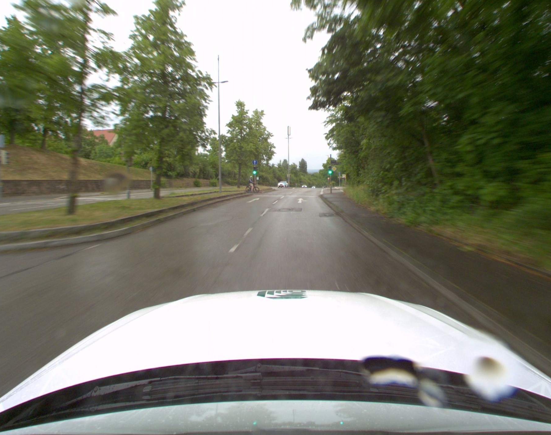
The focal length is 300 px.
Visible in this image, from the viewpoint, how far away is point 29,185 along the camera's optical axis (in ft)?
75.3

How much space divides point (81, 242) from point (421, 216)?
8391 mm

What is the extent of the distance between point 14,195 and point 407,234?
2671 centimetres

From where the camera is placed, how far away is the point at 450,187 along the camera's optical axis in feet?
25.7

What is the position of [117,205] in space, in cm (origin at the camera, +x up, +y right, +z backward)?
(57, -698, -1323)

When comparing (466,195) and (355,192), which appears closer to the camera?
(466,195)

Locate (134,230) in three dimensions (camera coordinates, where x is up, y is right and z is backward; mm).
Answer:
(-331, -4048, -8701)

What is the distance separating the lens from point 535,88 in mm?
5680

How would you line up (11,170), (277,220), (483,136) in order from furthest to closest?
(11,170), (277,220), (483,136)

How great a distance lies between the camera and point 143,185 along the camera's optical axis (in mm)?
39093

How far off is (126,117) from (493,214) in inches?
555

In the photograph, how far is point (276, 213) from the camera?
43.5ft

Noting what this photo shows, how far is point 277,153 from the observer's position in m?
42.5

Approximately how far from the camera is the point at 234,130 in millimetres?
34692

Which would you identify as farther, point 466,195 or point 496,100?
point 466,195

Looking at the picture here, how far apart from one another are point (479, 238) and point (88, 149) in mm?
67605

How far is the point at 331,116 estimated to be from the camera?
72.9 ft

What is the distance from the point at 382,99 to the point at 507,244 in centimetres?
496

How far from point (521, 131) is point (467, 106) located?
1644mm

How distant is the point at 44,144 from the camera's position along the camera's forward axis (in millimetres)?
33243

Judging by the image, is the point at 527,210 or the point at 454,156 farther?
the point at 454,156

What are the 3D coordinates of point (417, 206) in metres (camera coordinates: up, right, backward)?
(0.34, 4.18, -8.78)

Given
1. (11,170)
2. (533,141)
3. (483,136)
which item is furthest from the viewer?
(11,170)
